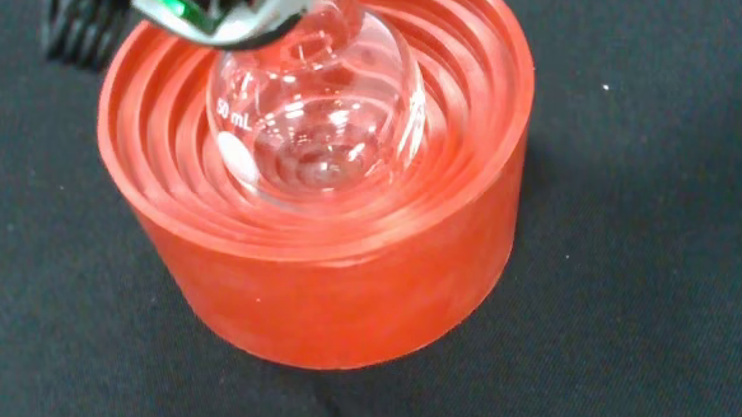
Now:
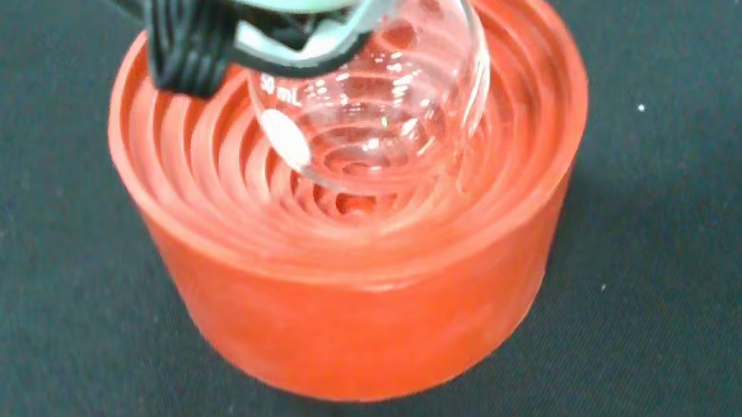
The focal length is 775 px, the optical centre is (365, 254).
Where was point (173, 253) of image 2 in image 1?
[161, 240]
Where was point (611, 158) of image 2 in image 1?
[577, 136]
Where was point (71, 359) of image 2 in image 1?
[77, 339]
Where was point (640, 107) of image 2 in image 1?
[605, 87]
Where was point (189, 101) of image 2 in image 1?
[171, 102]
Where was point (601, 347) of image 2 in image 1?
[563, 313]
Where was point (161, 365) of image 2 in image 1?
[158, 342]
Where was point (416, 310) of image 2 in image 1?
[380, 281]
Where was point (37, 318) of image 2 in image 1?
[45, 303]
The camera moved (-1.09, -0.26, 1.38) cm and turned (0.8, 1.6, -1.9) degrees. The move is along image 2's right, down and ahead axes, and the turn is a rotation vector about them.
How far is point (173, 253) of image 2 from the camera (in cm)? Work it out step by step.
Same point in image 1: (161, 240)
Lens distortion: small
With the camera's turn undone = (161, 240) rotated by (-0.8, -1.6, 1.9) degrees = (138, 244)
Shift in x = 138 - 173 = -35 px
Pixels from centre = 138 - 365 = -227 px
Depth = (focal length * move right - pixels from centre * move ahead) / shift = (775 * (-1.09) - (-227) * 1.38) / (-35) = (-844.75 - (-313.26)) / (-35) = -531.49 / (-35) = 15.2 cm
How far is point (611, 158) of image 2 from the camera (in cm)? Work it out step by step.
Same point in image 1: (577, 136)
Lens distortion: small
With the camera's turn undone = (577, 136) rotated by (-0.8, -1.6, 1.9) degrees = (557, 155)
Shift in x = 557 - 611 = -54 px
Pixels from centre = 557 - 365 = 192 px
Depth = (focal length * move right - pixels from centre * move ahead) / shift = (775 * (-1.09) - 192 * 1.38) / (-54) = (-844.75 - 264.96) / (-54) = -1109.71 / (-54) = 20.6 cm
